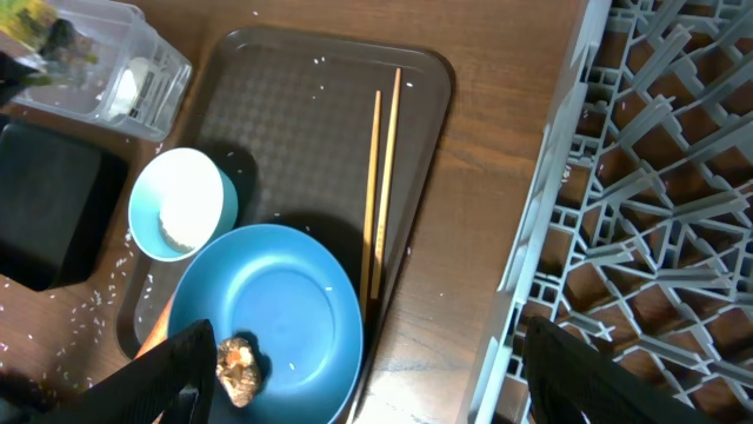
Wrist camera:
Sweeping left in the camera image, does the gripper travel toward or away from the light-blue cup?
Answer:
toward
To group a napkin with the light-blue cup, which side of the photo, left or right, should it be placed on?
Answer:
left
